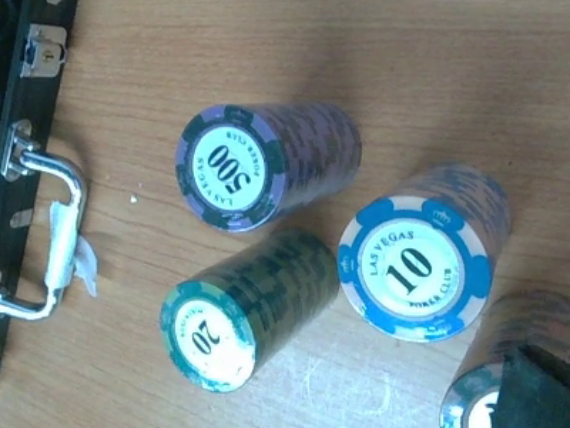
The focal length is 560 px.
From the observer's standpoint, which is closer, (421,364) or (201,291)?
(201,291)

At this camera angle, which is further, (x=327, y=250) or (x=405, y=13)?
(x=327, y=250)

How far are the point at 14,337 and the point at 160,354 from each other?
123mm

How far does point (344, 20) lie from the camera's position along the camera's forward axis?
0.216 metres

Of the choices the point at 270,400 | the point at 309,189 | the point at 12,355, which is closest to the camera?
the point at 309,189

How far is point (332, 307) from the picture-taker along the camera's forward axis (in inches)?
9.61

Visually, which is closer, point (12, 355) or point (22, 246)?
point (22, 246)

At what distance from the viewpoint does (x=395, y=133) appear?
0.217m

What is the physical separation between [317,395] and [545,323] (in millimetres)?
114

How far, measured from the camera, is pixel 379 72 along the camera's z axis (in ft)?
0.702

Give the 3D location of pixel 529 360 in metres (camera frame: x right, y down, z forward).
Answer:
(0.036, 0.022, 0.088)

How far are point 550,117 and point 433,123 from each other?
3.8 cm

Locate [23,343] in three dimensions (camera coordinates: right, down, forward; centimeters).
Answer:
(-16.7, 8.3, 34.7)

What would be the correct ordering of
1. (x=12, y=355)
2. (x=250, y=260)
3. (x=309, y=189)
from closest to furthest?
(x=309, y=189)
(x=250, y=260)
(x=12, y=355)

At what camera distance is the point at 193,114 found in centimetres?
25.6

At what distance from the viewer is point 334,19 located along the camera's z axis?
0.714 ft

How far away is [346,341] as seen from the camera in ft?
0.800

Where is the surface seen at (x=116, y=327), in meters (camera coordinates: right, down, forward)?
(-0.094, 0.063, 0.306)

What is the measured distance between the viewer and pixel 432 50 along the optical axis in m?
0.204

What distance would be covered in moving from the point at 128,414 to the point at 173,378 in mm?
45

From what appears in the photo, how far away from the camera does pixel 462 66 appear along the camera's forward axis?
7.92 inches

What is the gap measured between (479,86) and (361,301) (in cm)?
9.2

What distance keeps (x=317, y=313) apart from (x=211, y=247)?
0.214 feet
